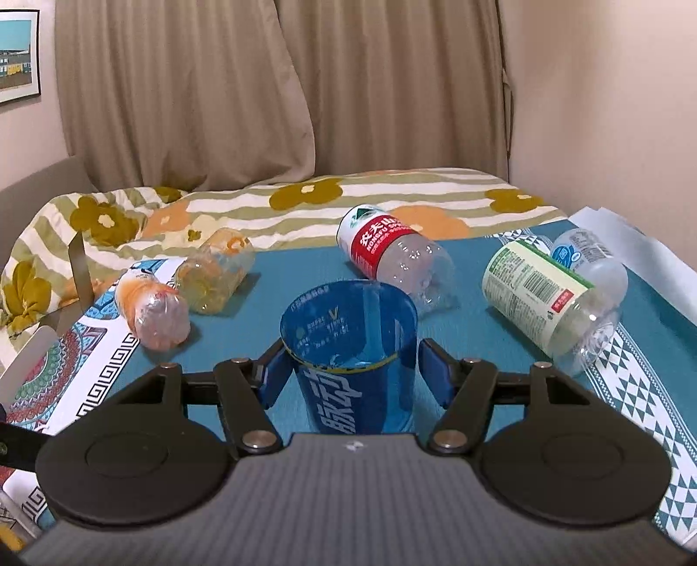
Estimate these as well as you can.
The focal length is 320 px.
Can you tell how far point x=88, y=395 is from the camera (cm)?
20.2 centimeters.

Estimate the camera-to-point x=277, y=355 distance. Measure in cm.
11.4 centimeters.

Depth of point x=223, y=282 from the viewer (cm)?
28.6 centimeters.

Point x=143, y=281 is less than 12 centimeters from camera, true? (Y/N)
N.

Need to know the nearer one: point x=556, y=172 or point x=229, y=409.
Point x=229, y=409.

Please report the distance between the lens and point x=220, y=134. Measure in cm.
126.7 centimeters.

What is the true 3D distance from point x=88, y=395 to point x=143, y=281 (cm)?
12.3 centimeters.

